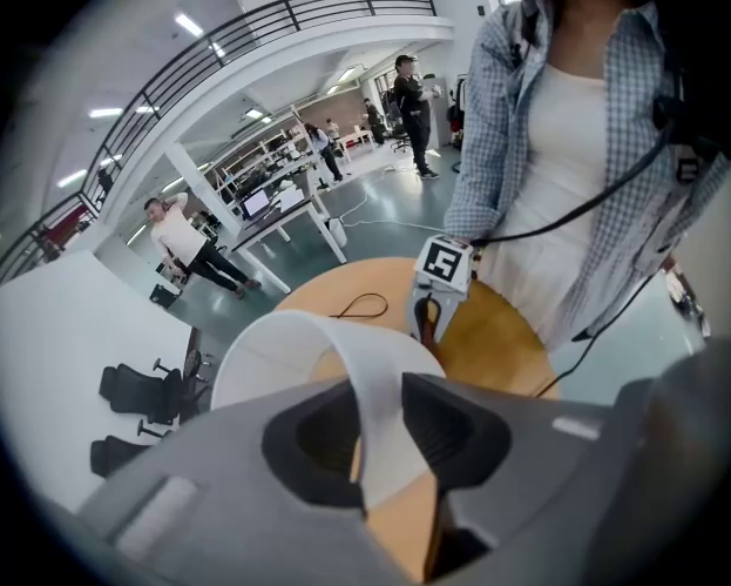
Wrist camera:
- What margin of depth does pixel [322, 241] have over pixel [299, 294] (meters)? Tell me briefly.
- It's 1.44 m deeper.
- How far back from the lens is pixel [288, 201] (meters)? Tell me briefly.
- 1.32 m from the camera.
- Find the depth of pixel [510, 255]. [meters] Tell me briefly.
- 0.31 m from the camera.
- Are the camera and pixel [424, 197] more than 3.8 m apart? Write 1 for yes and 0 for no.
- 0
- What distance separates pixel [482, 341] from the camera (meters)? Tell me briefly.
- Estimated at 0.36 m.
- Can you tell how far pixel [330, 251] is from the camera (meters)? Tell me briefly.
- The camera is 1.92 m from pixel [330, 251].
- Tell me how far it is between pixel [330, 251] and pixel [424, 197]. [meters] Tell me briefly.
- It comes to 1.34 m.
